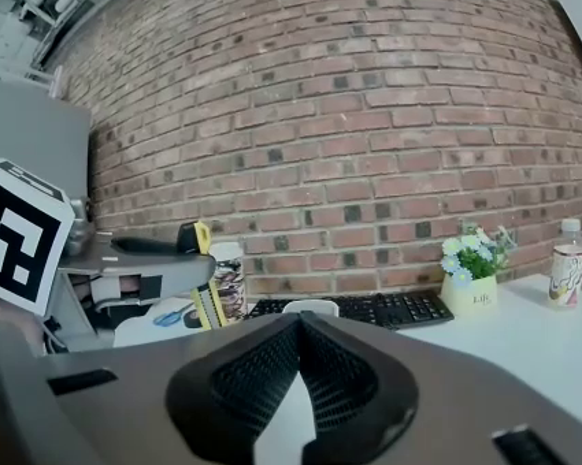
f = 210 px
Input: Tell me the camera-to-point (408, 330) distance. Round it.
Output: 35 cm
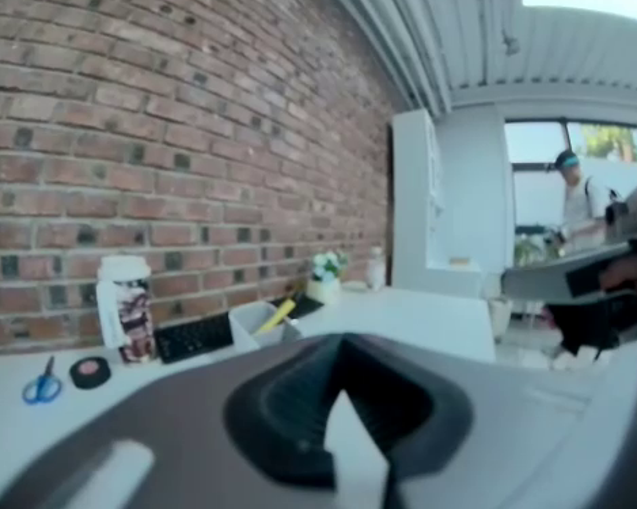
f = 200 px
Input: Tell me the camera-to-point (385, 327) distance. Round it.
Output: 49 cm
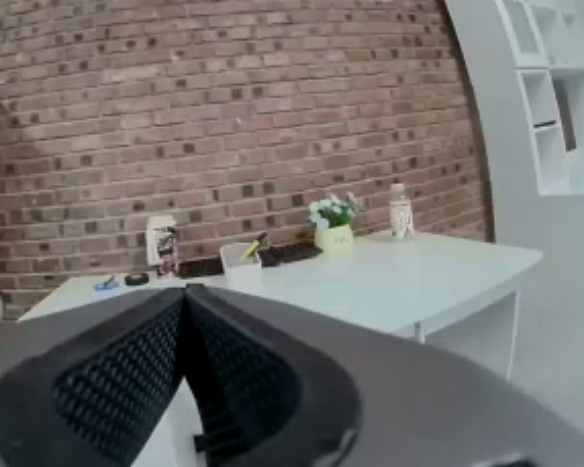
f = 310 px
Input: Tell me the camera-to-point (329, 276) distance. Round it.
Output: 85 cm
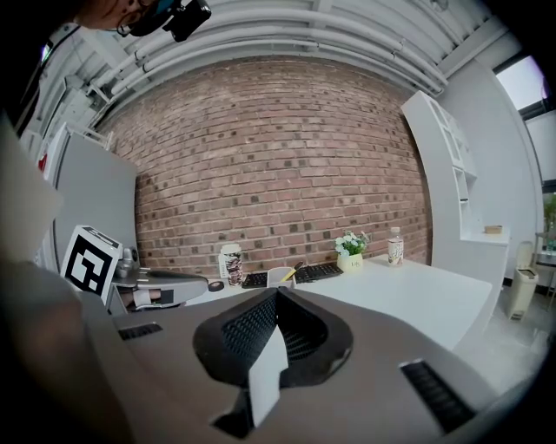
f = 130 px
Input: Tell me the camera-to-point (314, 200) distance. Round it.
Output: 67 cm
